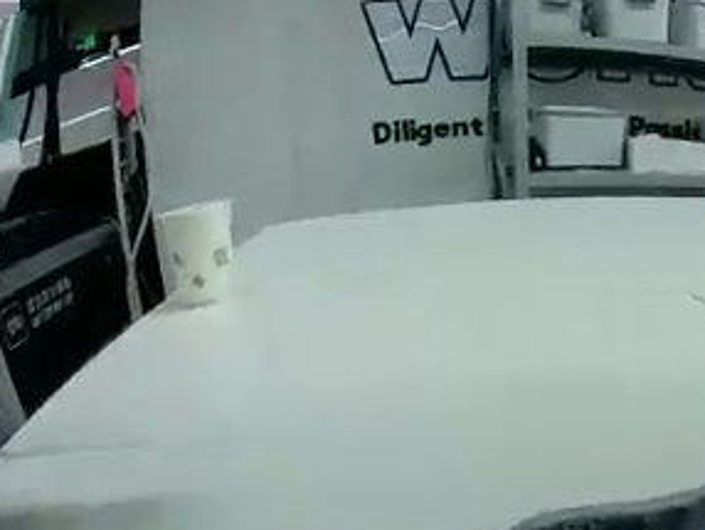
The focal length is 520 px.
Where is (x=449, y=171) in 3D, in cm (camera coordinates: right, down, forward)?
(45.9, -46.7, 252.4)

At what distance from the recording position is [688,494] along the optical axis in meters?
0.120

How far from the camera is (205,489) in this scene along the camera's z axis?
182 mm

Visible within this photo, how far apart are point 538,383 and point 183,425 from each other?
6.75 inches

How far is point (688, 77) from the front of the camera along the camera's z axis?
2.284 metres

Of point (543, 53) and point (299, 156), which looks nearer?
point (543, 53)

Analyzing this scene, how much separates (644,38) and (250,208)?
6.288ft

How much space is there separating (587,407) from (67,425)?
0.907 ft

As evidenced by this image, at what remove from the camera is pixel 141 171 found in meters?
2.295

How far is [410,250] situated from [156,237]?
2244 mm

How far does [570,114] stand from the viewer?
6.688ft

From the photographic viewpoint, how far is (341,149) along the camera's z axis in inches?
99.72

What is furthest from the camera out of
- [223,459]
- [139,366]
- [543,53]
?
[543,53]

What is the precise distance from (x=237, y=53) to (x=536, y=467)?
2.601 metres

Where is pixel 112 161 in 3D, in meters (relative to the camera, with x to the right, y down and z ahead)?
(-1.230, -0.554, 2.395)

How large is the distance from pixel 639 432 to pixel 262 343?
0.231 metres

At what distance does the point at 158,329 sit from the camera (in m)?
0.409

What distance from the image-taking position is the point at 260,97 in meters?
2.463

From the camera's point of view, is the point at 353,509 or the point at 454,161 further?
the point at 454,161

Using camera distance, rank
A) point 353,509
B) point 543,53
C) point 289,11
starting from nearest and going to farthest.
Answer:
point 353,509, point 543,53, point 289,11

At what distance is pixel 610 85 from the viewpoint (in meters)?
2.351

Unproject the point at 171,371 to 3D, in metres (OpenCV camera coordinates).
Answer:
(-0.117, 0.059, 0.311)

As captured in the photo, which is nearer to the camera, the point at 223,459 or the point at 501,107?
the point at 223,459
